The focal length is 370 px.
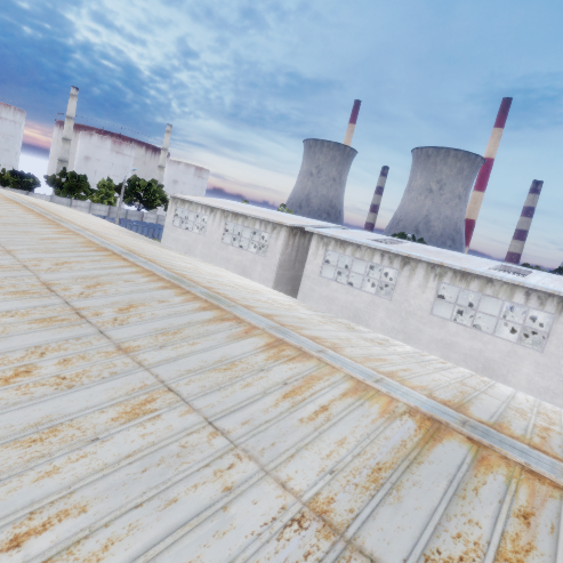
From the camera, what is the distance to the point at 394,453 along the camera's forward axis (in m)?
5.39

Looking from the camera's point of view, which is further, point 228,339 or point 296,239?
point 296,239

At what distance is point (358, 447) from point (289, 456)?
107cm

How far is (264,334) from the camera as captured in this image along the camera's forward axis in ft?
28.0

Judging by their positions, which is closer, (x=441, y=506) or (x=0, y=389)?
(x=441, y=506)

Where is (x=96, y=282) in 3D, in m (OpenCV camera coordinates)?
(-5.11, 0.02, 9.86)

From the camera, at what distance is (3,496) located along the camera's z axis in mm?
3656

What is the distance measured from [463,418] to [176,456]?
4961 mm

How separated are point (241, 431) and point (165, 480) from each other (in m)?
1.28

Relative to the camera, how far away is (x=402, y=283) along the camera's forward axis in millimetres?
23347

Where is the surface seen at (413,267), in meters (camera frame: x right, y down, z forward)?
(8.11, -0.90, 22.93)

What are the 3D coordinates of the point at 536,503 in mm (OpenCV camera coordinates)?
(3241, 2816, 5002)

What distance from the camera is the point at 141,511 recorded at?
3805mm

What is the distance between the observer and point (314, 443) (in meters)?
5.28

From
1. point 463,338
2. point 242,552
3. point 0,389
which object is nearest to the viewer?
point 242,552

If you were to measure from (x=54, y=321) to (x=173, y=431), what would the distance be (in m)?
4.12

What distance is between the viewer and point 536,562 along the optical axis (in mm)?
4162

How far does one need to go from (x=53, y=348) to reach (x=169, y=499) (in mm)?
3851

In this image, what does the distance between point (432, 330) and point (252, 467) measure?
19.9m

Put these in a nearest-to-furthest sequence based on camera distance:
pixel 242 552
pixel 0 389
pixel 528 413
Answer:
pixel 242 552 < pixel 0 389 < pixel 528 413

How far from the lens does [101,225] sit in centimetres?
2167

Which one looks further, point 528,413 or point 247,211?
point 247,211

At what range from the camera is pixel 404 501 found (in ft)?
15.1
